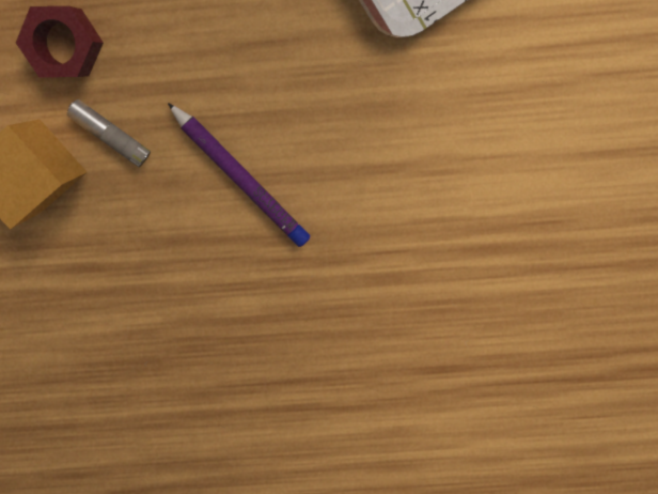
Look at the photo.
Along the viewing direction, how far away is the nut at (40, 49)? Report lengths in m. 0.297
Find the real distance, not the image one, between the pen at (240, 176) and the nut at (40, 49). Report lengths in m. 0.114
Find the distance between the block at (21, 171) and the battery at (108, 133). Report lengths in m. 0.046
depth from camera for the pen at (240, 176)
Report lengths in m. 0.319
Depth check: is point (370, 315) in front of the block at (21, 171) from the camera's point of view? no
